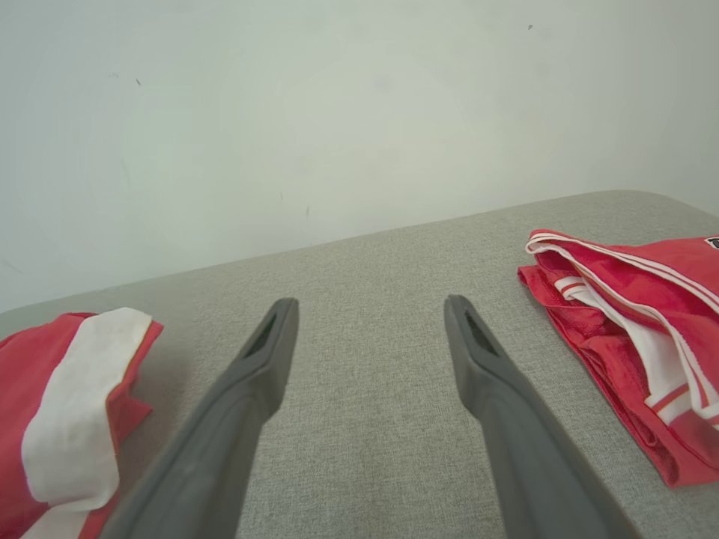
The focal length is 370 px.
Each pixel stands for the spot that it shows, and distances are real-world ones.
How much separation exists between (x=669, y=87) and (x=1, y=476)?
81.0 centimetres

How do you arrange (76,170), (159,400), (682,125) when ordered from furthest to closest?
1. (76,170)
2. (682,125)
3. (159,400)

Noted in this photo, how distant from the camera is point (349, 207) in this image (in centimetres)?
63.3

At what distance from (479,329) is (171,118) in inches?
25.12

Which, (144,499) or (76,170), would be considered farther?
(76,170)

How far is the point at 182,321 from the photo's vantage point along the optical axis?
0.357 m

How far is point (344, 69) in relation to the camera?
1.792 ft

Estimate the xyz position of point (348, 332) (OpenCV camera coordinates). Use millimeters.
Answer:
(-8, 49, 283)

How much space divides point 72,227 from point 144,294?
1.193ft

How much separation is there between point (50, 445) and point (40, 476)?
0.055 ft

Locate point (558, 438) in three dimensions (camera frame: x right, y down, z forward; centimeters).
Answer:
(3.5, 3.0, 6.0)

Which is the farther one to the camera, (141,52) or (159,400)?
(141,52)

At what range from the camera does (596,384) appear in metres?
0.196

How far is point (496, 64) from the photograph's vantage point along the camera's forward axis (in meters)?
0.528

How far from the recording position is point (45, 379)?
0.205 meters

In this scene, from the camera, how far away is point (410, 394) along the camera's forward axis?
0.721 feet

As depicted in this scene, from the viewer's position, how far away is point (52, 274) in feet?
2.360

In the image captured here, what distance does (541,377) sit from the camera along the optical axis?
8.21 inches

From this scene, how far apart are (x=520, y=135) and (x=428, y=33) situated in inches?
7.89

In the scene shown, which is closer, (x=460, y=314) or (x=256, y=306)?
(x=460, y=314)

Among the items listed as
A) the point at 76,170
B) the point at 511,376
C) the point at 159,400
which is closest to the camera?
the point at 511,376

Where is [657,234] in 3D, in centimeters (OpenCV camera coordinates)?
(27.8, -3.3, 32.2)

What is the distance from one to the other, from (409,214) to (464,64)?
9.11 inches
